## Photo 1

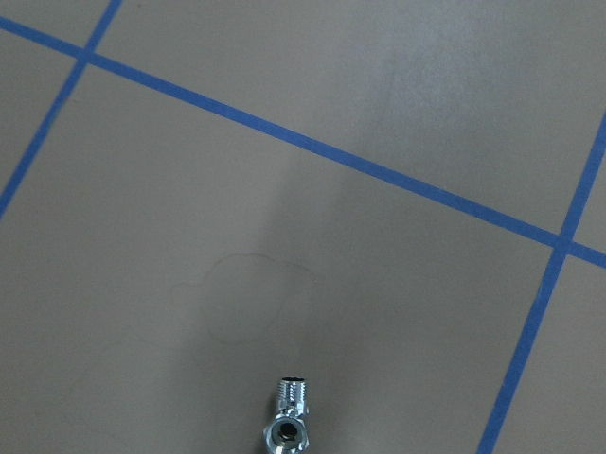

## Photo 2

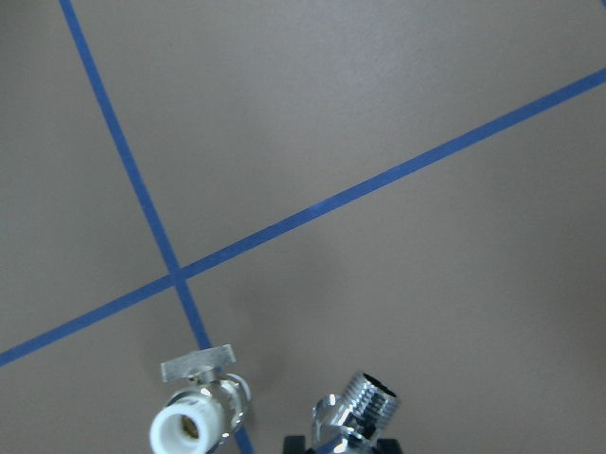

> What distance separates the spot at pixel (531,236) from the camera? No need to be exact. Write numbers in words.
twelve inches
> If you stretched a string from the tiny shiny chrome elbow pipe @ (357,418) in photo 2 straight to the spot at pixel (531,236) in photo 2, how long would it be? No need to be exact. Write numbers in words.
nine inches
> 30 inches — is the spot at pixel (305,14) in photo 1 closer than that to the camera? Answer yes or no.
yes
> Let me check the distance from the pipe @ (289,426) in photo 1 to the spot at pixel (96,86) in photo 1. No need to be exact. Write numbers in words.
twelve inches
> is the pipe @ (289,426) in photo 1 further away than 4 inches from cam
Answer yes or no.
yes
